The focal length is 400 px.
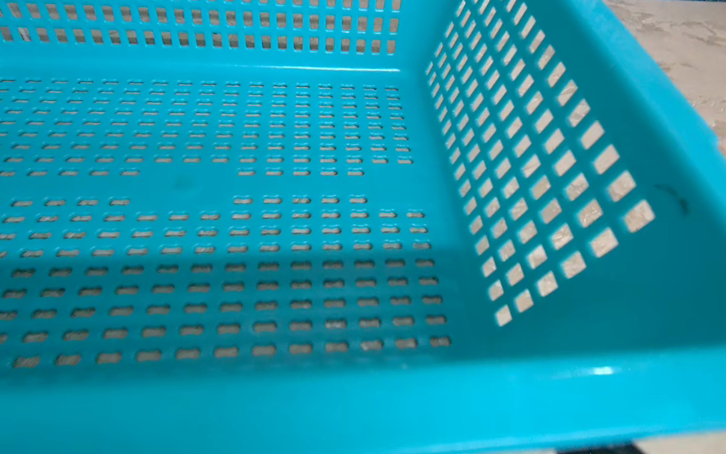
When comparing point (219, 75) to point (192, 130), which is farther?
point (219, 75)

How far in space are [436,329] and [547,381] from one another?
0.113 meters

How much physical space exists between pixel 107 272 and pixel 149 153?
0.068m

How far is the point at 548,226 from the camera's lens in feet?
0.494

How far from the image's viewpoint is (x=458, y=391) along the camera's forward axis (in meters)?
0.068

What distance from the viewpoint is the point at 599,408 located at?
0.069 metres

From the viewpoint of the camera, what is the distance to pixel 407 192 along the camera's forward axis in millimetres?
224

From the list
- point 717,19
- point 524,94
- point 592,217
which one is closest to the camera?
point 592,217

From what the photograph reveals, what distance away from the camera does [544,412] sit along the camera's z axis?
0.068 meters

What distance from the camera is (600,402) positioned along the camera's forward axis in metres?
0.070

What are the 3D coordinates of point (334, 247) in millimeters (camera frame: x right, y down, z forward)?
(-15, 8, 202)

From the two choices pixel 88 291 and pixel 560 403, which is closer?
pixel 560 403

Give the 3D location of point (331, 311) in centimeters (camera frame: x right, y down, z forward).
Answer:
(-1.4, 3.4, 18.2)

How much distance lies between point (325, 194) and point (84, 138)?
5.40 inches

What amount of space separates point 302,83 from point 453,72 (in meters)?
0.100

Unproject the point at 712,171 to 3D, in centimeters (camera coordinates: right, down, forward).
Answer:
(9.1, -1.4, 10.4)

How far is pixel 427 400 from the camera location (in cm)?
6.7

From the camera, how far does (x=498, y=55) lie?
7.41 inches

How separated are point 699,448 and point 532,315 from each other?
0.290 ft

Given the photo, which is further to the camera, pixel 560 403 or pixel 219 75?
pixel 219 75

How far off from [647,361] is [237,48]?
0.854ft

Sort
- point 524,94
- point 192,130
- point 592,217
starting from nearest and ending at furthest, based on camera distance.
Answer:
1. point 592,217
2. point 524,94
3. point 192,130

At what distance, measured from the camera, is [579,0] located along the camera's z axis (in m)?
0.150
